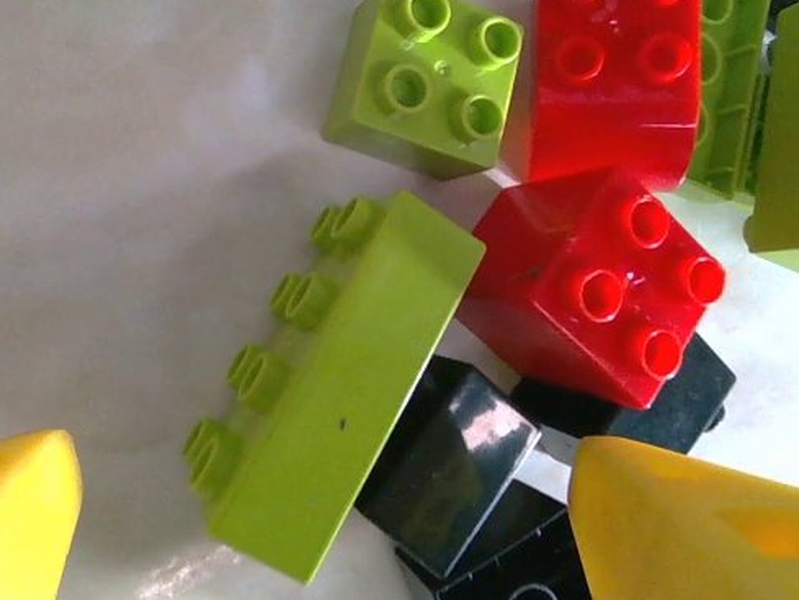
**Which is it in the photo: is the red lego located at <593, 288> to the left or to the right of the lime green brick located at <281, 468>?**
right

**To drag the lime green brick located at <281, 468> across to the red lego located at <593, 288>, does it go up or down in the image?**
up

